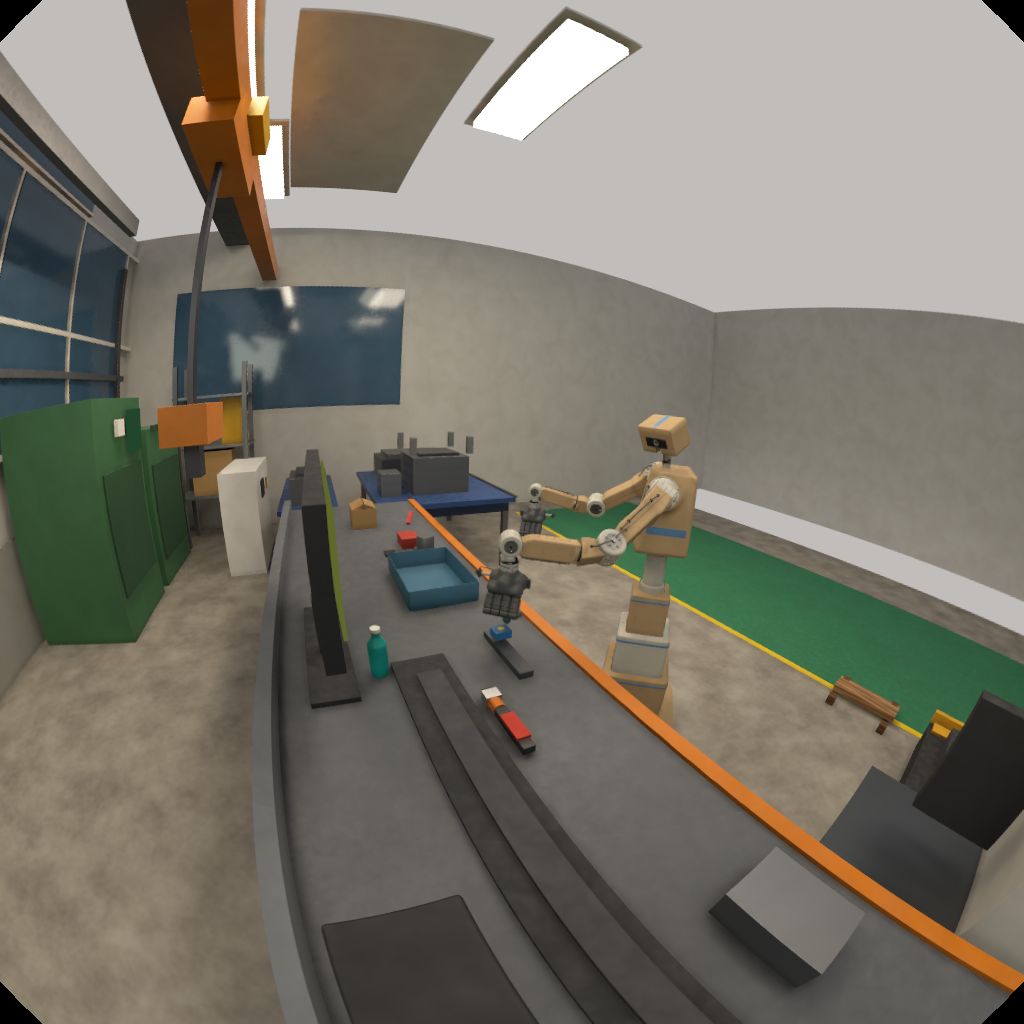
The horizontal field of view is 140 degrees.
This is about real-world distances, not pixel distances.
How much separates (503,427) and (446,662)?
5598 millimetres

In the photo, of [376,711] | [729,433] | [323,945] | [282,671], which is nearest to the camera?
[323,945]

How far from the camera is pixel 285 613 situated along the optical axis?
1472 mm

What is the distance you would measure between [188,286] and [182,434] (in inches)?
167.71

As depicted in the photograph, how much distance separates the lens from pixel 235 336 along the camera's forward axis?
14.350ft

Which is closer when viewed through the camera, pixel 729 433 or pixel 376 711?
pixel 376 711

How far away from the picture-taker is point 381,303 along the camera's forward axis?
16.964ft

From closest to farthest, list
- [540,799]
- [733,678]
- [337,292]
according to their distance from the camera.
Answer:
[540,799] < [733,678] < [337,292]

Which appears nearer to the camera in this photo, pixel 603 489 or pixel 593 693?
pixel 593 693

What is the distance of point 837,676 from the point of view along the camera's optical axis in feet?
7.59

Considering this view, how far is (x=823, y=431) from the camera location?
627.0 cm

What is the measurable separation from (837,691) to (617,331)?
22.137 ft

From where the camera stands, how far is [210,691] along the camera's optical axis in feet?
6.53

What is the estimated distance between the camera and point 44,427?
1554 mm

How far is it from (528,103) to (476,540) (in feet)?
15.01

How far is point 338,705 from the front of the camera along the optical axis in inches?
40.43

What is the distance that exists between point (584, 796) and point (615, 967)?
1.408 ft

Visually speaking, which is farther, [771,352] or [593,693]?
[771,352]

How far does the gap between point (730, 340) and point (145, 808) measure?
10.81m

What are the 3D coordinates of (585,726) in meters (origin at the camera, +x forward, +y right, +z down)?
(1.021, 0.199, 0.581)

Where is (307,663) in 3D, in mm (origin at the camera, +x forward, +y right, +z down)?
(1162, -649, 481)

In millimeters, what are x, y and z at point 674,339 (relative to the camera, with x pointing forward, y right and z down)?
(7742, 3372, -3579)

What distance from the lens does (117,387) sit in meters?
3.33
